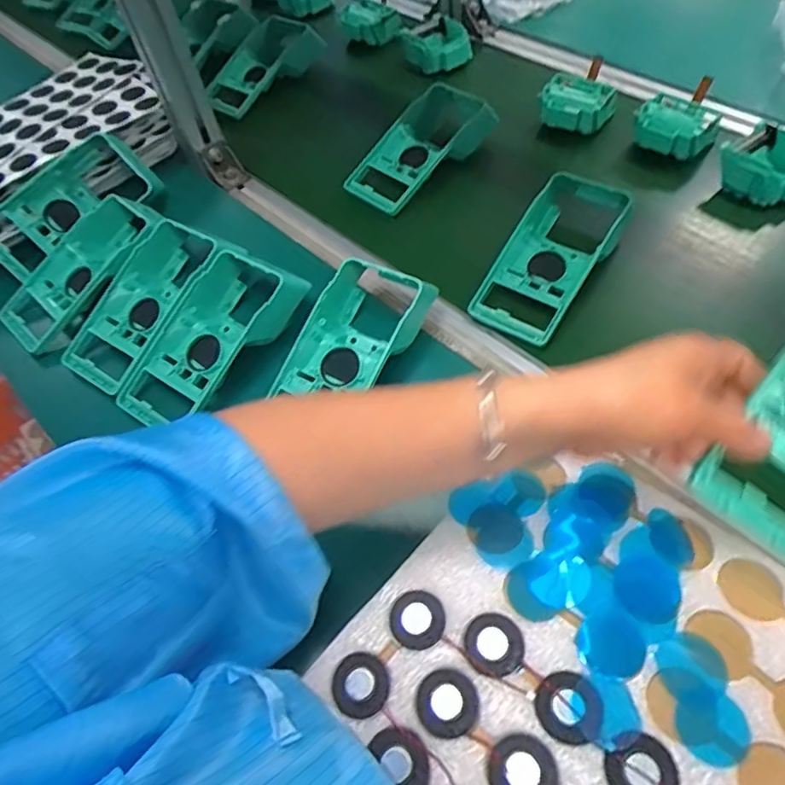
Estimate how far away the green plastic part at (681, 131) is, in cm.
64.6
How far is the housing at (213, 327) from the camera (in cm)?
52.0
